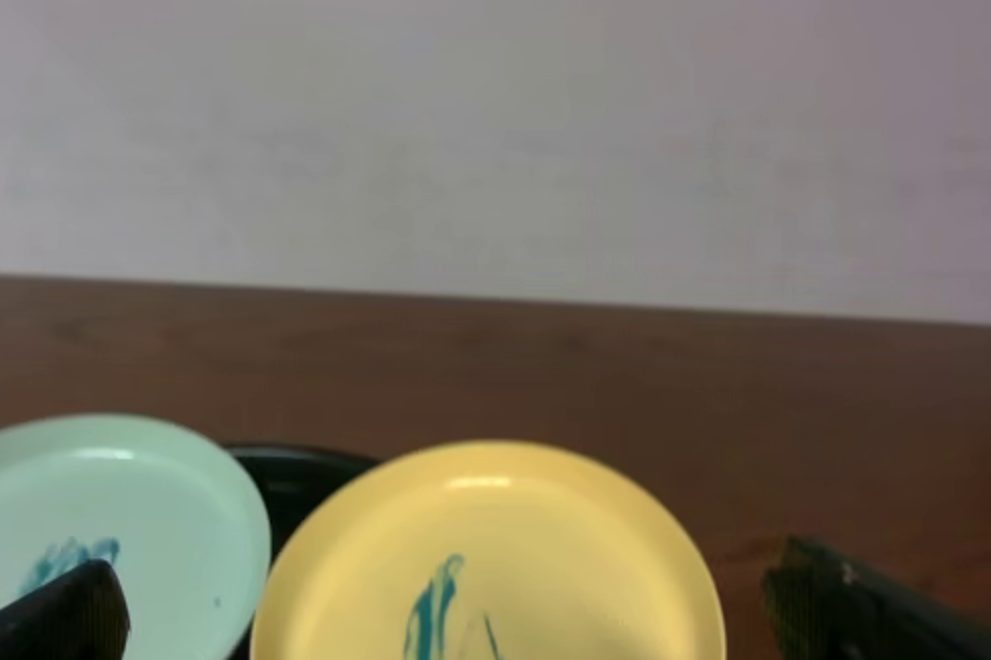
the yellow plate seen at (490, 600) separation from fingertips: 7.9 in.
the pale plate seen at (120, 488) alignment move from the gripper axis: 6.2 in to the left; 4.9 in down.
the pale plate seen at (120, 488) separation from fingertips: 11.2 in.
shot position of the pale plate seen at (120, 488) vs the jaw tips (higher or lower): Higher.
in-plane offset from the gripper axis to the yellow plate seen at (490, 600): 1.0 in to the right; 5.5 in down.
